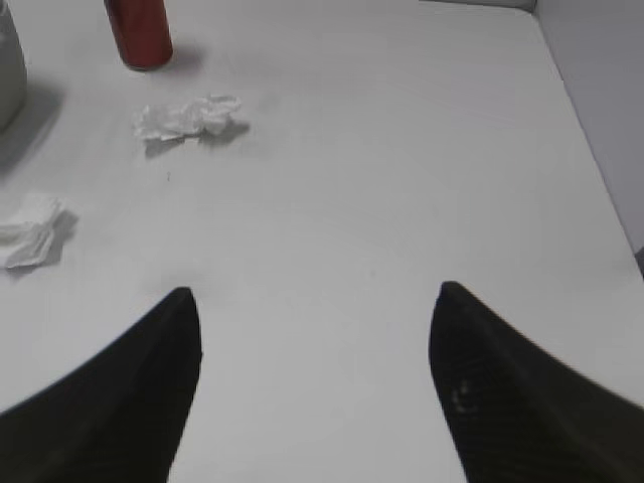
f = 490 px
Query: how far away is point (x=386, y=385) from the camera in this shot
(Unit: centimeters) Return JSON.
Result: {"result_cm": 34.6}
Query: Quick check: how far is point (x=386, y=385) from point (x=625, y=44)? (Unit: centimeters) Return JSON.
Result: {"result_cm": 39.0}
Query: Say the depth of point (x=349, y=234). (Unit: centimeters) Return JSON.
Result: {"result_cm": 42.2}
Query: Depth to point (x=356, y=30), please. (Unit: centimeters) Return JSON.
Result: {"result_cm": 61.0}
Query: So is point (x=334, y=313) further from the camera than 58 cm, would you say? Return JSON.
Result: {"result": false}
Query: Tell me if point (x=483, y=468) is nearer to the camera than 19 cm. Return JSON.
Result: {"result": true}
